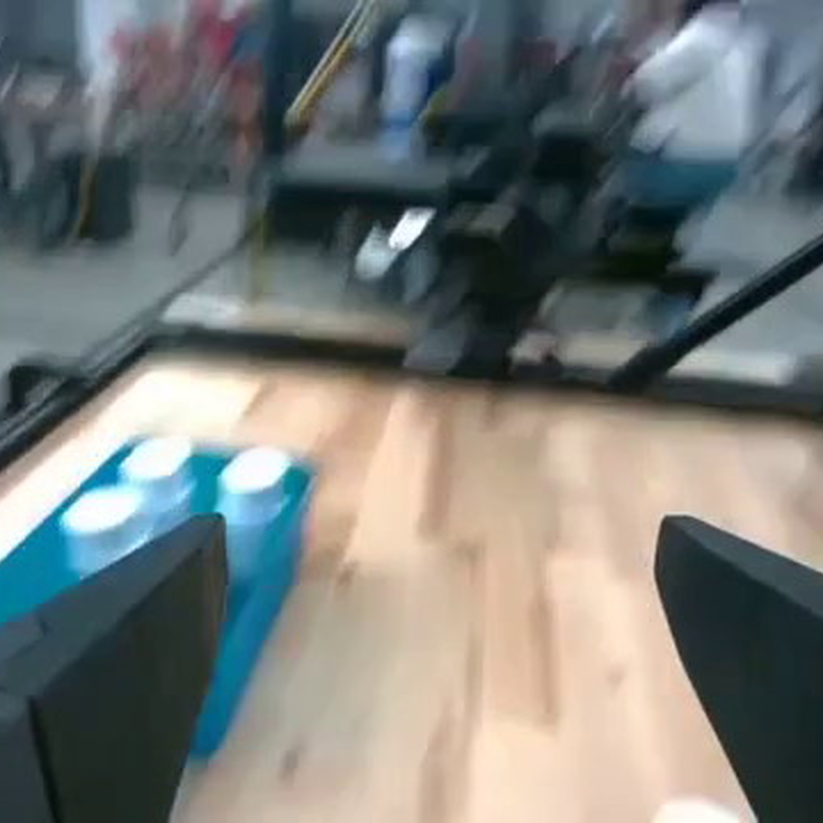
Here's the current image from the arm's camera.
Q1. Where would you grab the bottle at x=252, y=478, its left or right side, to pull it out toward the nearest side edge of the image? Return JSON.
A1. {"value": "left"}

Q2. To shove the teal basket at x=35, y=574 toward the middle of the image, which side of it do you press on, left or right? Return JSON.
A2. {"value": "left"}

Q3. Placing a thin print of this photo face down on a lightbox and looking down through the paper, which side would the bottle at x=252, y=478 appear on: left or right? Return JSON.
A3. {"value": "right"}

